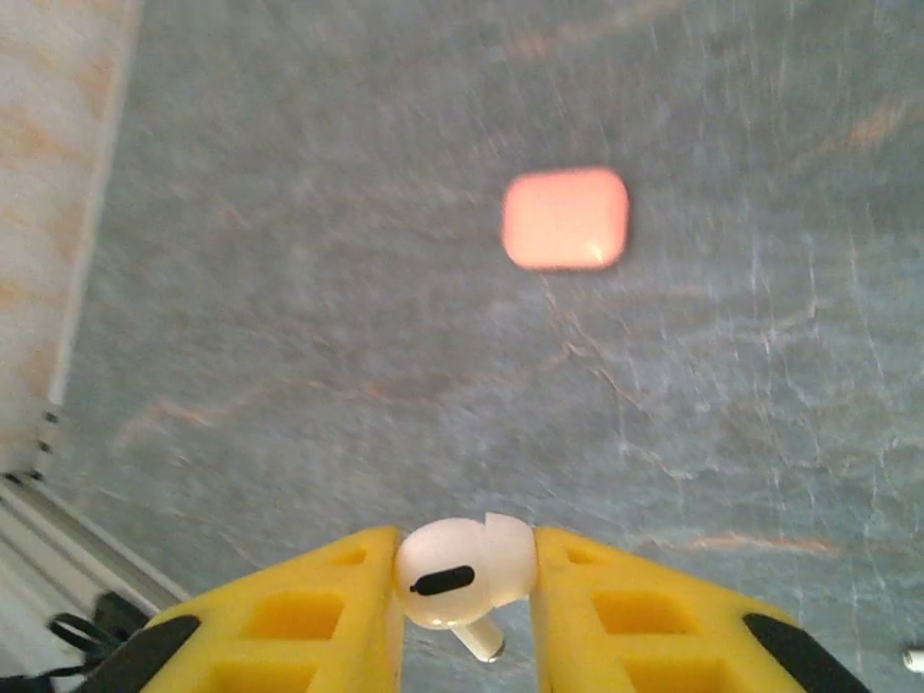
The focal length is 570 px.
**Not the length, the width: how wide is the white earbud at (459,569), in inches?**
0.7 inches.

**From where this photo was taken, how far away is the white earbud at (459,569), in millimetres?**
80 millimetres.

